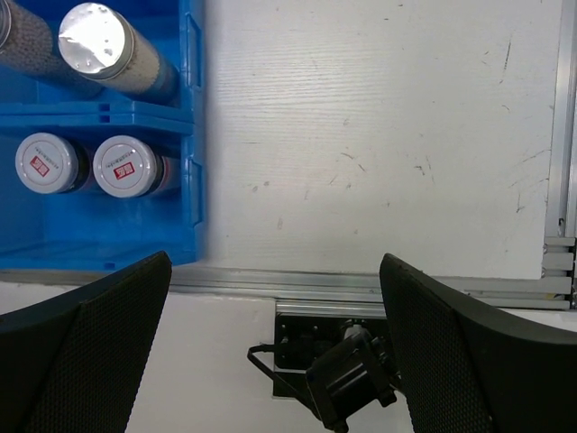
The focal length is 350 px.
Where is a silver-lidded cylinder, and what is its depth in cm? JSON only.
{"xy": [101, 45], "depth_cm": 28.1}
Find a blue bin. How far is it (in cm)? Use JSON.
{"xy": [77, 230], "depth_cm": 45.7}
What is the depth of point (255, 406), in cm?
45.3
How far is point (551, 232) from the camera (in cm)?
40.9
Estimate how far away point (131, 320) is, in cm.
11.4
